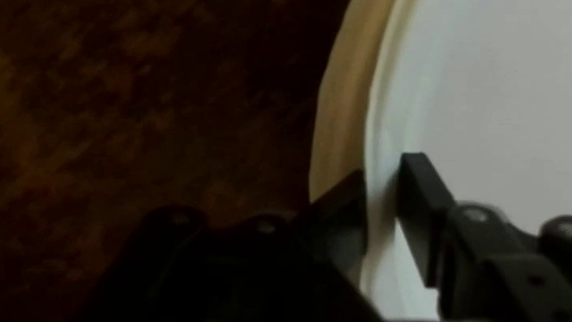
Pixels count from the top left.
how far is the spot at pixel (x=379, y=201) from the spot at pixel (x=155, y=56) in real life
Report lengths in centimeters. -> distance from the spot at pixel (x=155, y=56) to the spot at pixel (x=379, y=201) is roughly 7.3 centimeters
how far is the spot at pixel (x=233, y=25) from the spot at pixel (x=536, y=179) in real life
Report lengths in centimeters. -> distance from the spot at pixel (x=536, y=179) to the spot at pixel (x=233, y=25) is roughly 12.3 centimeters
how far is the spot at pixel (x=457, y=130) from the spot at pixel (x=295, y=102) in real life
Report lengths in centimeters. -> distance from the spot at pixel (x=295, y=102) to the spot at pixel (x=457, y=130) is roughly 5.4 centimeters
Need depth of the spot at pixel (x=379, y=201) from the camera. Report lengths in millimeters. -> From the lens, the spot at pixel (x=379, y=201) is about 160 millimeters away.
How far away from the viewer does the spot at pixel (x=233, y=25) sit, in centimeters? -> The spot at pixel (x=233, y=25) lies at roughly 16.4 centimeters from the camera.
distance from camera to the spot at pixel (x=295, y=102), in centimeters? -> The spot at pixel (x=295, y=102) lies at roughly 18.2 centimeters from the camera.
